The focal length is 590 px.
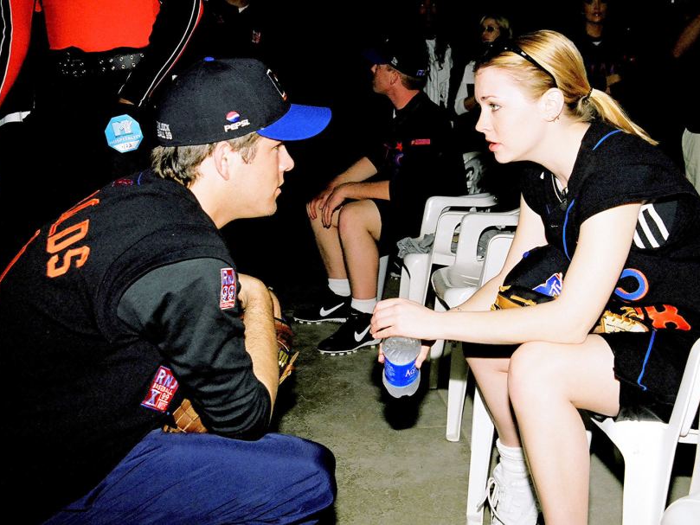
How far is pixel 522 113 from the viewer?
64.3 inches

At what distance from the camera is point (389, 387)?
1740 millimetres

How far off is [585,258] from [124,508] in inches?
46.9

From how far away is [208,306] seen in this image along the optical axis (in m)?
1.15

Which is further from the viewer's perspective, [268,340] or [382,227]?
[382,227]

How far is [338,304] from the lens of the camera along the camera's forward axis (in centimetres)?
387

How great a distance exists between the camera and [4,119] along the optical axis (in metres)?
2.48

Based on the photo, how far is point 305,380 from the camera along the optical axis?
10.1 ft

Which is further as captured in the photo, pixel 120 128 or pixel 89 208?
pixel 120 128

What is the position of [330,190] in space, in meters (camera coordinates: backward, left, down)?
(-3.84, 0.13, -0.47)

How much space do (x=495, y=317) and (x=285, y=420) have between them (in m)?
1.48

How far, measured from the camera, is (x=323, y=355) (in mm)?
3358

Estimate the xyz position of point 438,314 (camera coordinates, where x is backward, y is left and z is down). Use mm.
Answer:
(-1582, -237, 139)

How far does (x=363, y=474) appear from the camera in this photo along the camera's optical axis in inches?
91.2

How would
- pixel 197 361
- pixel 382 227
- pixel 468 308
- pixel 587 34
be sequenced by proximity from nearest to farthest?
pixel 197 361, pixel 468 308, pixel 382 227, pixel 587 34

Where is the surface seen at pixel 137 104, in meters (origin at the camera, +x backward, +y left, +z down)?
(-2.27, 0.81, -0.60)

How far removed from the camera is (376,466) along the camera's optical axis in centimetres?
237

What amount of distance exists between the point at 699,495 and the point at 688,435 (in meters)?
0.24

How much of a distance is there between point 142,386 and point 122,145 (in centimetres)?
129

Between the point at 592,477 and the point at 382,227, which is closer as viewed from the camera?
the point at 592,477

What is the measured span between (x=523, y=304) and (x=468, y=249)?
127cm

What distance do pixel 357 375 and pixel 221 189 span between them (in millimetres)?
1832

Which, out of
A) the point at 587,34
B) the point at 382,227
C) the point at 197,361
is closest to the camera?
the point at 197,361
